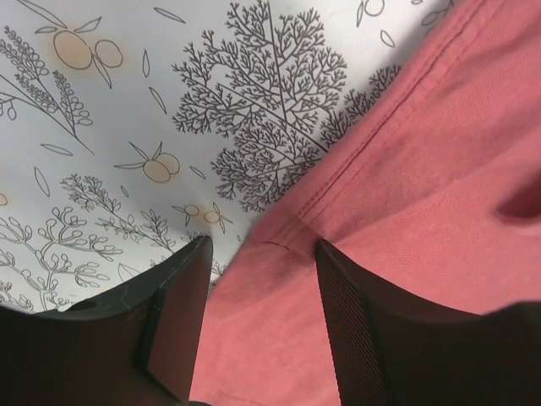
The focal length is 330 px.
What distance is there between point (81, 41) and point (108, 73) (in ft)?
0.04

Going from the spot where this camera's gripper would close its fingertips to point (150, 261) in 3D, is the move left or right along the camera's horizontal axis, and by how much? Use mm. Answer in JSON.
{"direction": "left", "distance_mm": 54}

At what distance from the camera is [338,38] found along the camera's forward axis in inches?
3.98

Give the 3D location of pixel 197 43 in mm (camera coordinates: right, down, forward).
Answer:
(-20, -50, 101)

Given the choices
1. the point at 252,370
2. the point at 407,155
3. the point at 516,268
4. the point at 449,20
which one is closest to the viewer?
the point at 449,20

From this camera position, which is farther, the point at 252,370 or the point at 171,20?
the point at 252,370

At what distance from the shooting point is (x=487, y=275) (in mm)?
167

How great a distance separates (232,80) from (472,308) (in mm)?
178

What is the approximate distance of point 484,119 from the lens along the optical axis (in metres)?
0.11

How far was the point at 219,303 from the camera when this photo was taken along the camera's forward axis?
17.8 centimetres

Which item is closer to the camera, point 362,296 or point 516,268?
point 362,296

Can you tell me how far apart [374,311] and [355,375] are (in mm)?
22

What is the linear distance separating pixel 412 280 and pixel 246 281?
0.278 ft

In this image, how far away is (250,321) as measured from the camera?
0.621 feet

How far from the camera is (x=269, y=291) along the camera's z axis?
17.2cm

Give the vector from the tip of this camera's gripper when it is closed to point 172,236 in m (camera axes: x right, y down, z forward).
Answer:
(-0.041, -0.004, 0.002)

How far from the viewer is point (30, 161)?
12.6cm

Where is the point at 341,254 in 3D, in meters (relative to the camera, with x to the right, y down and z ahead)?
(0.028, 0.018, 0.122)

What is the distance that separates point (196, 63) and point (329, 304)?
91 mm

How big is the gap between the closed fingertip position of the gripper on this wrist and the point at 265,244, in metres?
0.003

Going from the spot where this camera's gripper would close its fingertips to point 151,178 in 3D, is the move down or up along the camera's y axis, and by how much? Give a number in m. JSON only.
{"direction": "up", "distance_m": 0.029}

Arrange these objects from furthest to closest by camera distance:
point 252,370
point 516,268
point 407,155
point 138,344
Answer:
1. point 252,370
2. point 516,268
3. point 407,155
4. point 138,344

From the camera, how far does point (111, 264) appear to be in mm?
162

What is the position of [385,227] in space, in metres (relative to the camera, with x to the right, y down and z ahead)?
(0.053, 0.010, 0.145)

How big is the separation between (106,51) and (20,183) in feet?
0.23

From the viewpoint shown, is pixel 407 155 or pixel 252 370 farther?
pixel 252 370

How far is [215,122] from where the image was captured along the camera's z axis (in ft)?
0.39
